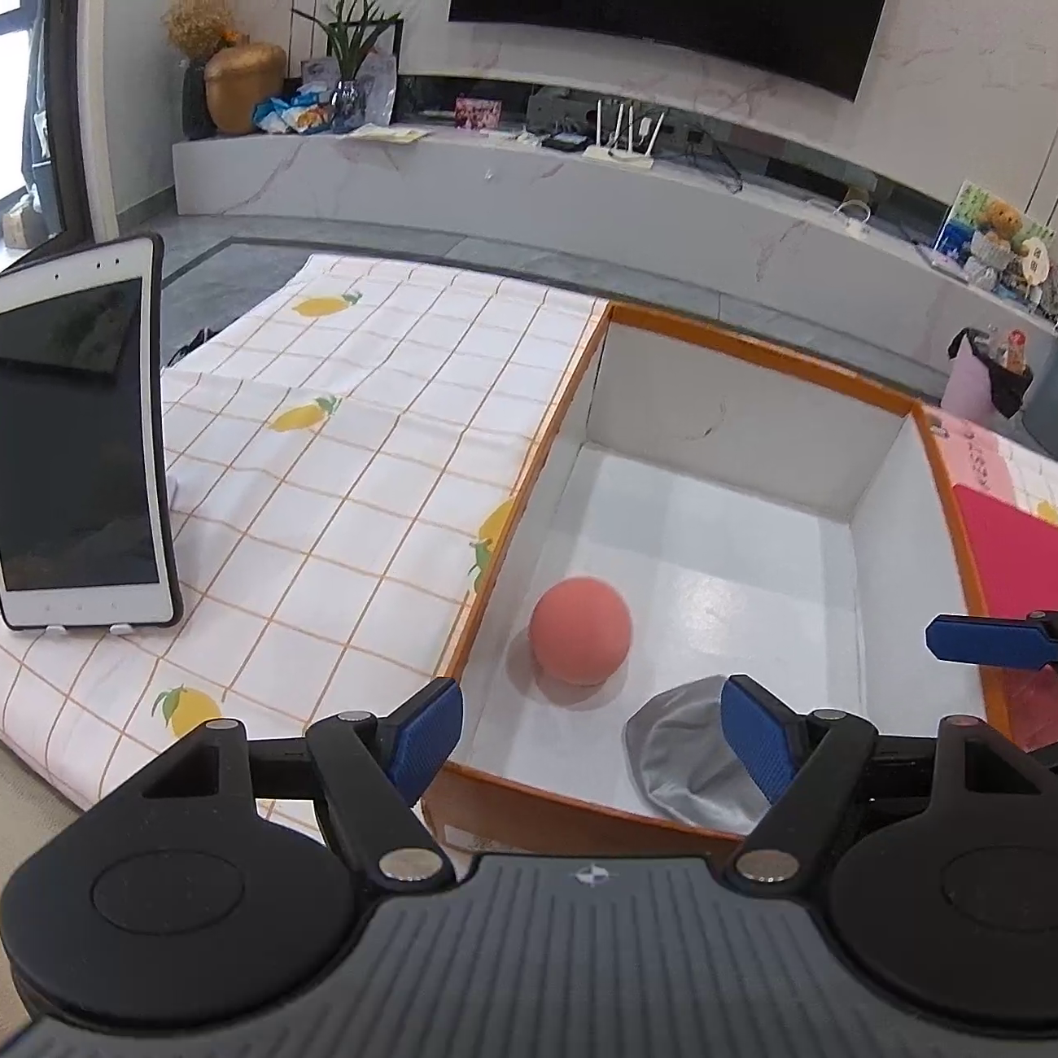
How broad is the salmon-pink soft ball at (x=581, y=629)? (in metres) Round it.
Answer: 0.05
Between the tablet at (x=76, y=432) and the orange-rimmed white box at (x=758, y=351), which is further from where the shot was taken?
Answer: orange-rimmed white box
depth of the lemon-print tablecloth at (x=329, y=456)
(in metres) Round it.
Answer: 0.37
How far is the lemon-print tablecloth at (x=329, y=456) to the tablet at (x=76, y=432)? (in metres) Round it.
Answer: 0.17
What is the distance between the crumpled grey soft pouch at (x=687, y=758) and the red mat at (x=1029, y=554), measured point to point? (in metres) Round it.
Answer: 0.21
